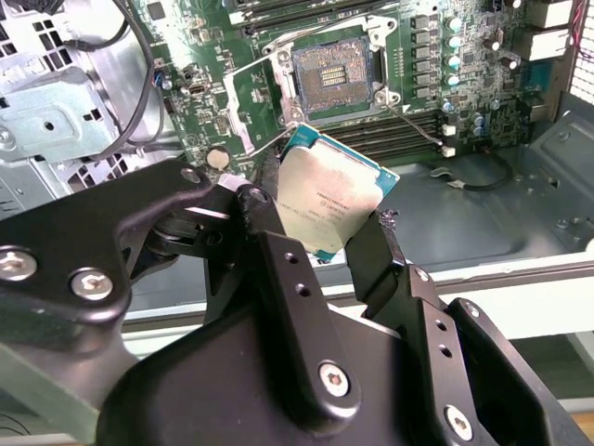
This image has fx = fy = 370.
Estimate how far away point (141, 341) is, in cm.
25.5
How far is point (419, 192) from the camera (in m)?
0.306
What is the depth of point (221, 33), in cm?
27.8
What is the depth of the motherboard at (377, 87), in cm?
29.4
